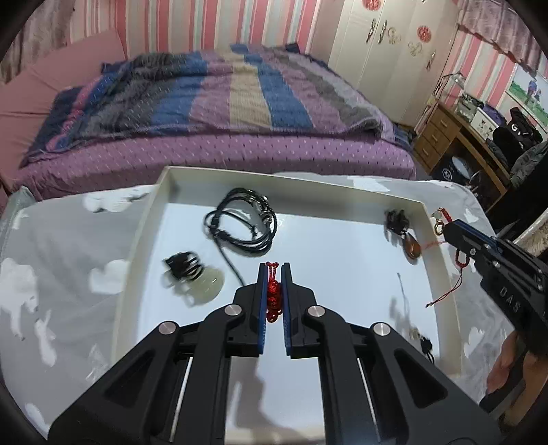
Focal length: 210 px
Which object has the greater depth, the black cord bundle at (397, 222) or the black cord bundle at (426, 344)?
The black cord bundle at (397, 222), it's more distant.

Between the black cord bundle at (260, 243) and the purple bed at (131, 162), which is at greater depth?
the purple bed

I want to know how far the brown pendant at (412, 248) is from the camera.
That's 22 cm.

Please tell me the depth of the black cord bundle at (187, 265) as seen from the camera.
Around 16 cm.

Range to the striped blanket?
It's about 91 cm away.

